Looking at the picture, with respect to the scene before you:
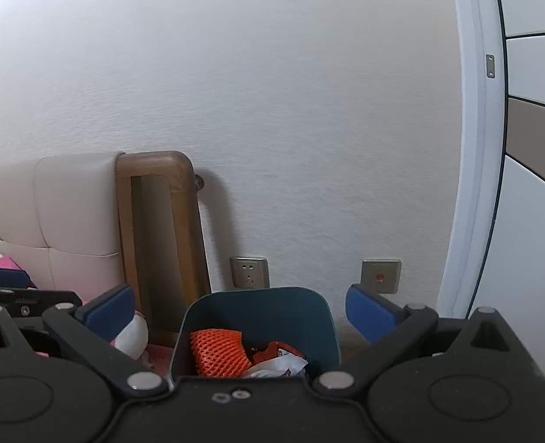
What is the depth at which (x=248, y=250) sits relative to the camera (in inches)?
27.01

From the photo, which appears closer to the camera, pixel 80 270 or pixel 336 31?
pixel 336 31

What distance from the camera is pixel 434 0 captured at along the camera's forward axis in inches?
17.17

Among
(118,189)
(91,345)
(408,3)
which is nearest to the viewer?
(91,345)

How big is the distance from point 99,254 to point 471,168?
0.773 m

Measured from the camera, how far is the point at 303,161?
0.593 meters

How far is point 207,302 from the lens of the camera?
1.658ft

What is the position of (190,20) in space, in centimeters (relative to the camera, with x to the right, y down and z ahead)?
(-14.8, -38.7, 52.5)

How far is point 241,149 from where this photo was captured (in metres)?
0.605

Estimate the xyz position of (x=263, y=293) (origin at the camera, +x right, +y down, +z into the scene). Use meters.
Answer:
(-0.013, 0.117, 0.521)

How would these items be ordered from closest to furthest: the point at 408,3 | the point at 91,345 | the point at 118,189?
the point at 91,345
the point at 408,3
the point at 118,189

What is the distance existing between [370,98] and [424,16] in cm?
19.8

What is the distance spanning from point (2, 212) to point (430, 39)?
3.676 feet

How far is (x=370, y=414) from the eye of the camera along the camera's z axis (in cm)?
4.9

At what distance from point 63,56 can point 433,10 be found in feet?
2.645

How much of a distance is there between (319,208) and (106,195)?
1.419ft

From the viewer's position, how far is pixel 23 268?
0.709 metres

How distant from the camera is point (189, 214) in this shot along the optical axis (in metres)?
0.591

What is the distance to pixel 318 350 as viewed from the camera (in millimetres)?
485

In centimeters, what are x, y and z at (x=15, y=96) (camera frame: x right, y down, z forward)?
(-70.0, -34.3, 63.7)

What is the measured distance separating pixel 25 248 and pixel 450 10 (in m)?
1.128

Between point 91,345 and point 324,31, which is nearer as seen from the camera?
point 91,345

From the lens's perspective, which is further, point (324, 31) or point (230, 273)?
point (230, 273)
